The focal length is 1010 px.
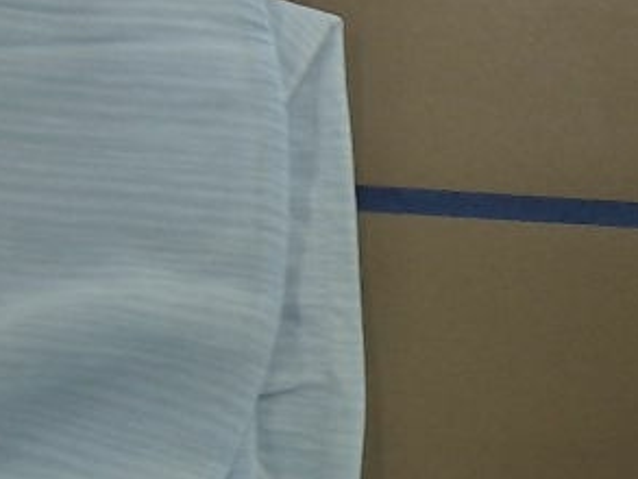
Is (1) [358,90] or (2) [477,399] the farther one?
(1) [358,90]

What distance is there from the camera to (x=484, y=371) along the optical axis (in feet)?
1.142

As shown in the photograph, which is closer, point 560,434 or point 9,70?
point 560,434

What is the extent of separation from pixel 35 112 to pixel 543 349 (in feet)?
0.645

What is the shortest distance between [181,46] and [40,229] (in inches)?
3.19

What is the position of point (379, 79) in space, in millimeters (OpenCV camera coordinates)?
(22, -59, 370)

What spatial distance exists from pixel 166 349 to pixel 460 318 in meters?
0.100

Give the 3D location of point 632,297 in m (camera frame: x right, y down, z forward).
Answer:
(0.112, 0.021, 0.353)

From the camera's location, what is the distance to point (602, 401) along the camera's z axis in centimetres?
34.5

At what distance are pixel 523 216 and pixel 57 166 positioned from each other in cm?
16.5

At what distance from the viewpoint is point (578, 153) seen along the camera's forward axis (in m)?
0.364

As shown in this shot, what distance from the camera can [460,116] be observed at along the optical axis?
367 millimetres

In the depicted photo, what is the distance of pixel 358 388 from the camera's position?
1.132ft

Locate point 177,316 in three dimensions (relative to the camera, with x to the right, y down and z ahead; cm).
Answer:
(-4.7, 2.6, 35.0)

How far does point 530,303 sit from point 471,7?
0.379ft

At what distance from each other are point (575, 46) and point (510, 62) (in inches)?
1.05

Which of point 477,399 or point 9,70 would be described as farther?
point 9,70

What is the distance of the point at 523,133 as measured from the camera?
0.366 m

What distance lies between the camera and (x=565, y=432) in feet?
1.126

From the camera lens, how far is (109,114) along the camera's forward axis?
0.366 meters

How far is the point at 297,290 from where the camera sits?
35.2 cm
